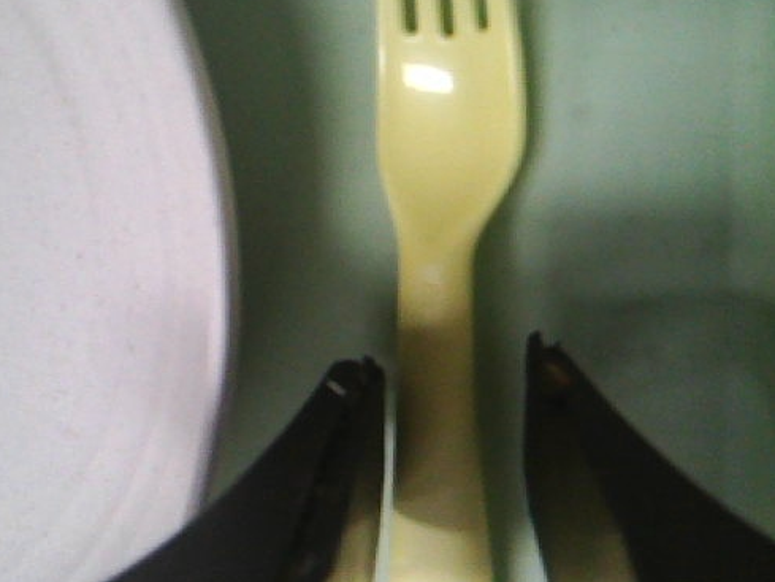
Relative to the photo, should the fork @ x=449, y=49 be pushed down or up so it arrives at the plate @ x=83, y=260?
Down
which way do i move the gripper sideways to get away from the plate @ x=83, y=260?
Right
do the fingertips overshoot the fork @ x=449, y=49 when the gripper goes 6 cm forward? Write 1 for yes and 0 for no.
1
